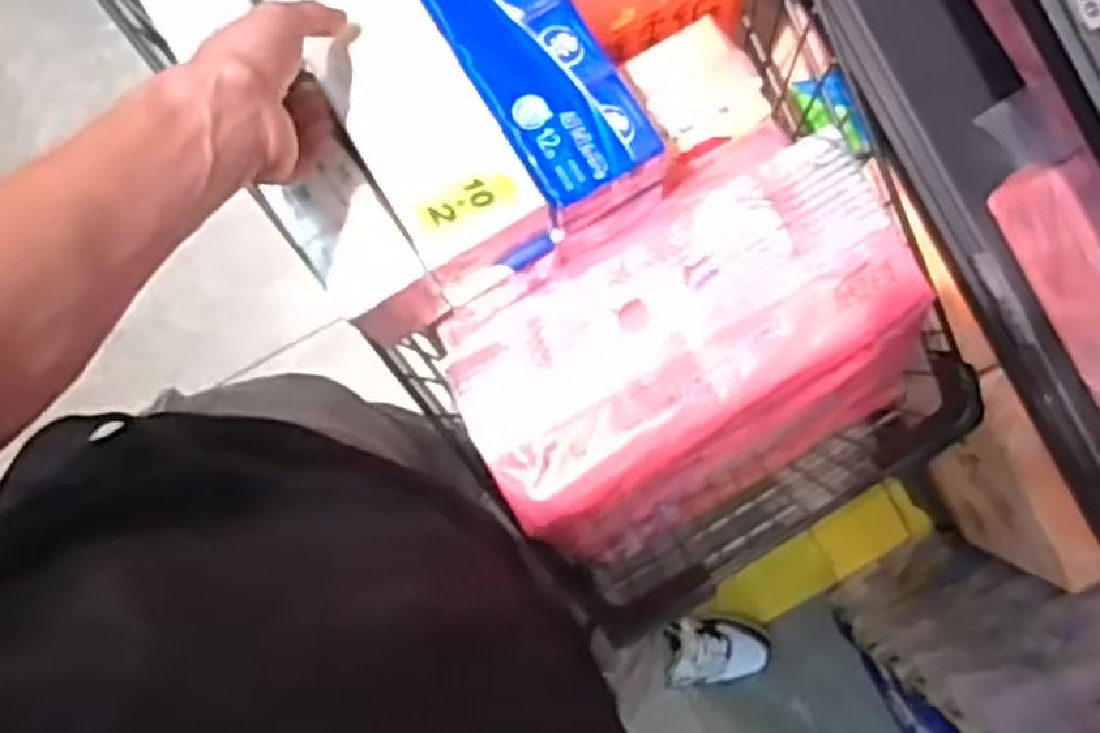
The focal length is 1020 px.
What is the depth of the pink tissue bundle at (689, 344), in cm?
62.6
